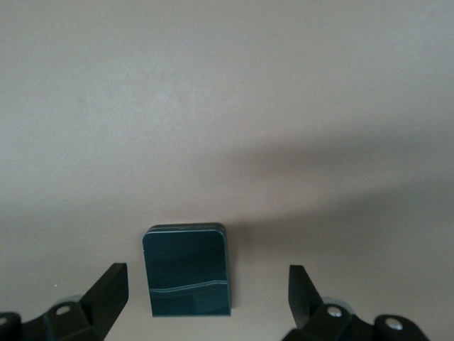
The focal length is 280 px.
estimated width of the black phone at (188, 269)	3 inches
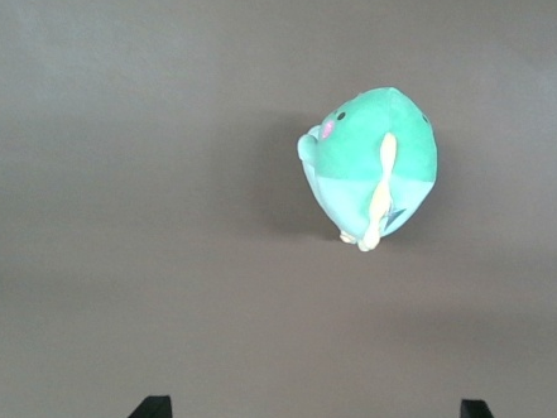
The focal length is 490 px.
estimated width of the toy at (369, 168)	5 inches
